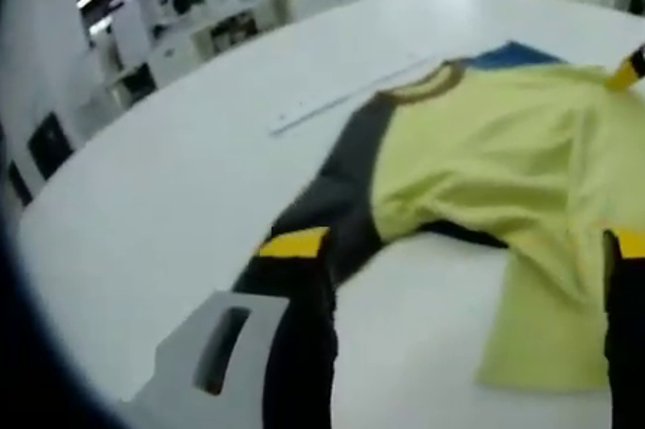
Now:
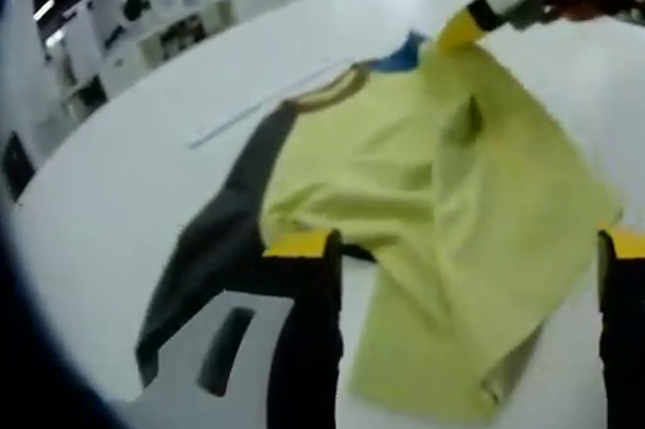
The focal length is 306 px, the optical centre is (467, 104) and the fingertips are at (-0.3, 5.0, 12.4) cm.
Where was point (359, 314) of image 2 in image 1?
[491, 296]
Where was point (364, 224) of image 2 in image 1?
[494, 210]
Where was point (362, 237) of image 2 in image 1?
[492, 223]
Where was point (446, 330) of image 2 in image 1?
[581, 306]
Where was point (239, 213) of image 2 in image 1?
[342, 201]
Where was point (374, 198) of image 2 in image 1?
[506, 186]
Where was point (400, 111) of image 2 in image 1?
[506, 106]
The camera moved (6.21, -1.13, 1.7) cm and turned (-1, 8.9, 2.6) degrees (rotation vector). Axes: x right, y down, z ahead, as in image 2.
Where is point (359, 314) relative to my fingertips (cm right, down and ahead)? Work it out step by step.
In image 1: (491, 296)
Lens distortion: too large to triangulate
Estimated depth ≈ 15.0 cm
Right of the camera ≈ -6.8 cm
Down from the camera ≈ 13.3 cm
From the fingertips = (right, down, depth) − fingertips = (-6.8, 13.3, 15.0) − (-0.3, 5.0, 12.4) = (-6.5, 8.3, 2.6) cm
If I closed now, would that point be between the fingertips? no
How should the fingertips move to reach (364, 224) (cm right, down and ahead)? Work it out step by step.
In image 1: (494, 210)
Lens distortion: too large to triangulate
Estimated depth ≈ 18.9 cm
Right of the camera ≈ -7.0 cm
Down from the camera ≈ 8.2 cm
From the fingertips = (right, down, depth) − fingertips = (-7.0, 8.2, 18.9) − (-0.3, 5.0, 12.4) = (-6.7, 3.2, 6.5) cm
If I closed now, would that point be between the fingertips? no
